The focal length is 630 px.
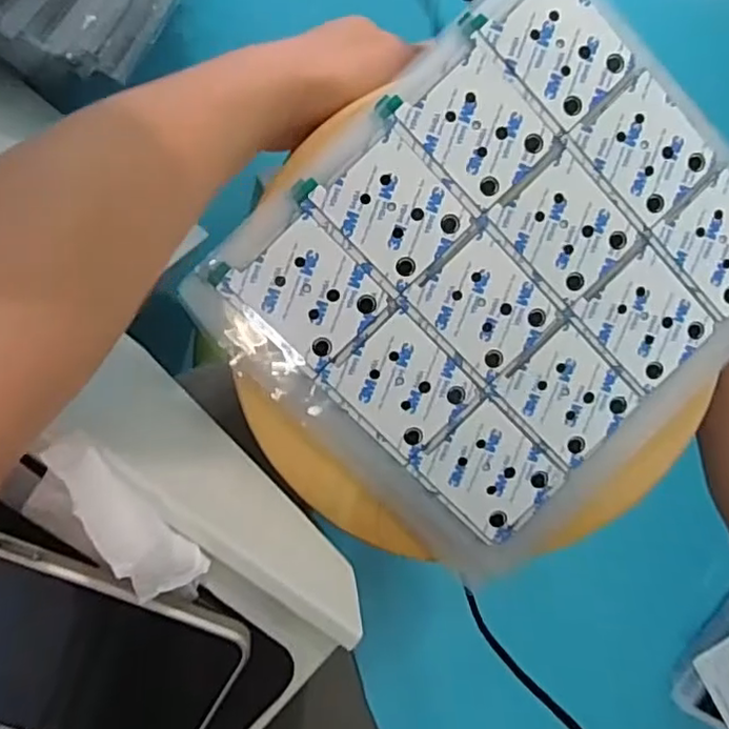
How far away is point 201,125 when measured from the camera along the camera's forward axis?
0.253 meters

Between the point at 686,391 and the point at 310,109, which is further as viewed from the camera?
the point at 686,391

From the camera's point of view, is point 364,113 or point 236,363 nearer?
point 364,113

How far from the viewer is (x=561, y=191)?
0.318 metres

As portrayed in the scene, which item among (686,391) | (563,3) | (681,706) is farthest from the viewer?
(681,706)

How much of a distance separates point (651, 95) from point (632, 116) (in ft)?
0.051

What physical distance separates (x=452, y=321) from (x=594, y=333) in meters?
0.080

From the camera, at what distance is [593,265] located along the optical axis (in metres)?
0.331

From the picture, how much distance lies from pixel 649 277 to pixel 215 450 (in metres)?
0.253

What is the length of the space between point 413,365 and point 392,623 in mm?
1126

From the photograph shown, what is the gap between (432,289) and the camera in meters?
0.329

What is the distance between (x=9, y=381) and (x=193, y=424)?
0.175 m

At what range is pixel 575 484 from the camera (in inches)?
14.56

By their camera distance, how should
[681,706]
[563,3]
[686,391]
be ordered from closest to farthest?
1. [563,3]
2. [686,391]
3. [681,706]

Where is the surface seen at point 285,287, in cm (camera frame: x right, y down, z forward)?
(-3.9, -4.1, 32.4)

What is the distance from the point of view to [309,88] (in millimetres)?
307

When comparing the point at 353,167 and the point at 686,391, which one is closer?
the point at 353,167

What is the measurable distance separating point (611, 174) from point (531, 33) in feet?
0.278

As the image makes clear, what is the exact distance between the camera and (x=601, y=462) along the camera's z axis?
36.8cm

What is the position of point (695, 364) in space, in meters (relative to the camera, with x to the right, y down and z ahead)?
(0.190, -0.002, 0.358)

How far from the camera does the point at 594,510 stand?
1.252ft

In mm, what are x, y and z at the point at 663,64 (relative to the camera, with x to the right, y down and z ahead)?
(1008, -1008, 1946)

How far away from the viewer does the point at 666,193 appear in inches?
12.72
